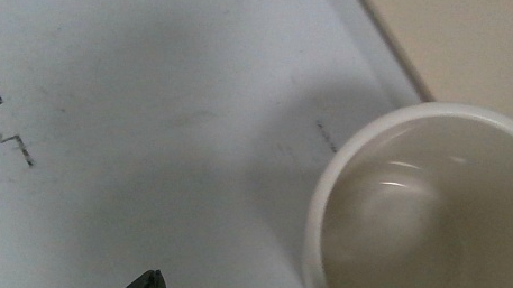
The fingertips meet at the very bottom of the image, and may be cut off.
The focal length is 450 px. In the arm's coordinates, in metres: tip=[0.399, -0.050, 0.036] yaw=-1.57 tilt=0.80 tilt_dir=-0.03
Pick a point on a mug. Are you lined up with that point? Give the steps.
Mug: pixel (441, 207)
Going straight down, the gripper lands at: (319, 283)
Gap right in the picture ≈ 0.069 m
Gap up in the picture ≈ 0.042 m
Picture right, in the arm's axes = (cos(yaw), sin(yaw)) = (cos(-1.57), sin(-1.57)) = (0.001, -1.000)
Picture up, in the arm's axes = (-sin(yaw), cos(yaw)) = (1.000, 0.001)
Move = gap right × picture right + gap up × picture up = 0.069 × (0.001, -1.000) + 0.042 × (1.000, 0.001) = (0.042, -0.069) m
New position = tip + move = (0.399, -0.050) + (0.042, -0.069) = (0.441, -0.119) m
Distance to move = √(0.042² + (-0.069)²) = 0.081 m
Lined up (within 0.02 m)? 0.081 ≥ 0.02, so no
